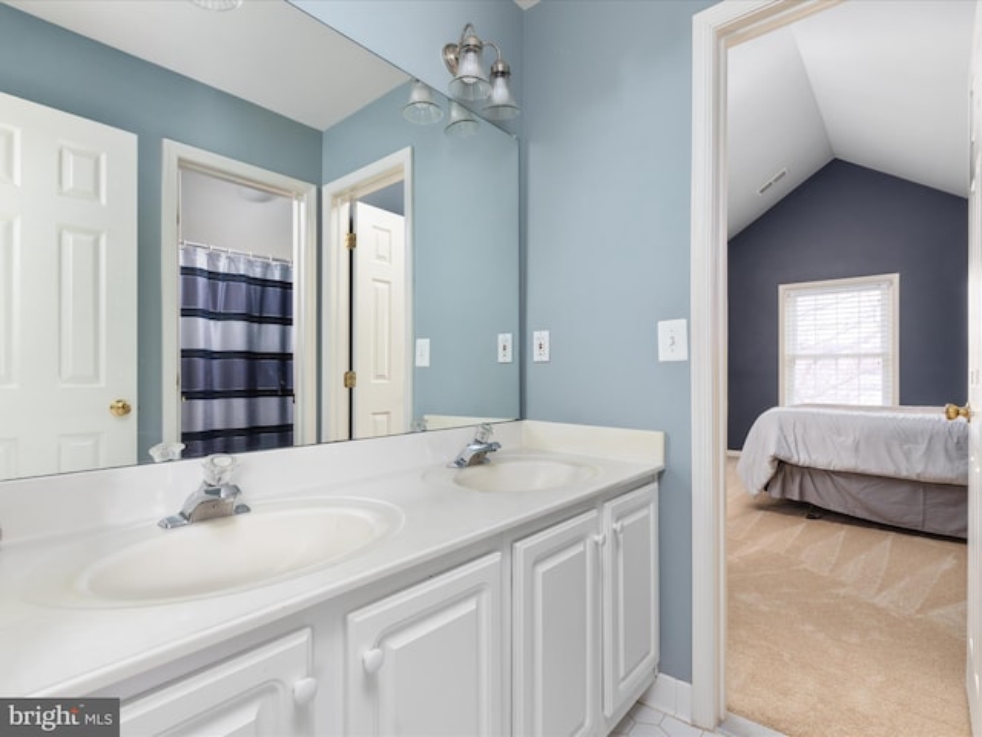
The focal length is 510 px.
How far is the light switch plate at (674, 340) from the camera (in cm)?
155.2
